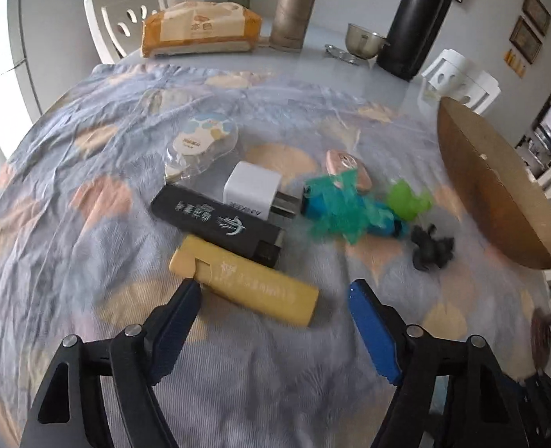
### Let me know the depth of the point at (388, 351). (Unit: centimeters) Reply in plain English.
The camera sees the point at (388, 351) at a depth of 6.5 cm.

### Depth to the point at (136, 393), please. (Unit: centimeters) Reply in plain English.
Measured from the camera, the point at (136, 393) is 4.4 cm away.

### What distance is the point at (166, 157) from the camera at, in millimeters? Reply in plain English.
The z-distance from the camera to the point at (166, 157) is 166 mm.

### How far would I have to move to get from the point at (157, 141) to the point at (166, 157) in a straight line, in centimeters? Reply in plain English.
Taking depth into account, the point at (157, 141) and the point at (166, 157) are 2.3 cm apart.

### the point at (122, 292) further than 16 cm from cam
No

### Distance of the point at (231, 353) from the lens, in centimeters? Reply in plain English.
The estimated depth of the point at (231, 353) from the camera is 10.7 cm.

